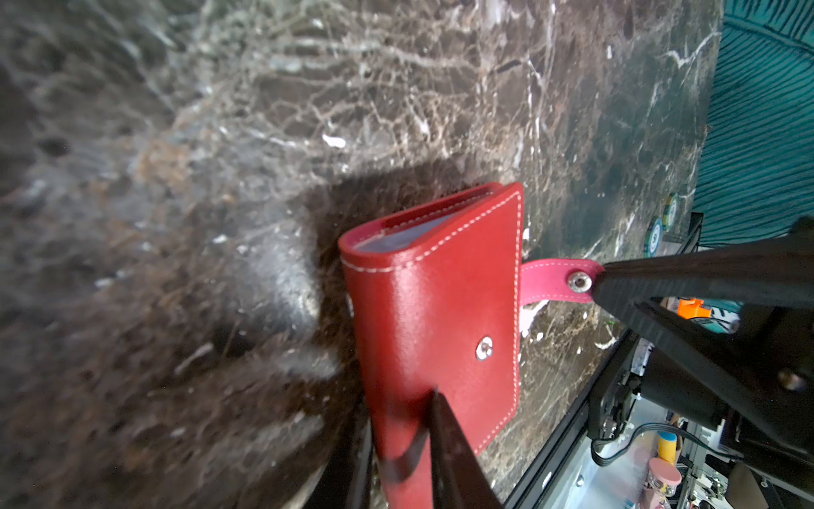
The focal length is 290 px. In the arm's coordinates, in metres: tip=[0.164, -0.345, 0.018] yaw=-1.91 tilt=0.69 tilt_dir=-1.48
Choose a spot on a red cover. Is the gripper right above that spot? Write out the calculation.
Red cover: at (433, 292)
Going straight down, the gripper lands at: (396, 410)
Gap right in the image: about 0.002 m
Gap up in the image: about 0.041 m
Image right, in the arm's axes = (cos(yaw), sin(yaw)) = (cos(-1.91), sin(-1.91)) = (-0.333, -0.943)
Image up, in the arm's axes = (-sin(yaw), cos(yaw)) = (0.943, -0.333)
Move = gap right * image right + gap up * image up = 0.002 * (-0.333, -0.943) + 0.041 * (0.943, -0.333) = (0.038, -0.016) m
Goal = tip + move = (0.164, -0.345) + (0.038, -0.016) = (0.202, -0.361) m
Length of the move = sqrt(0.038^2 + (-0.016)^2) = 0.041 m
Lined up (within 0.02 m)? 0.041 >= 0.02, so no
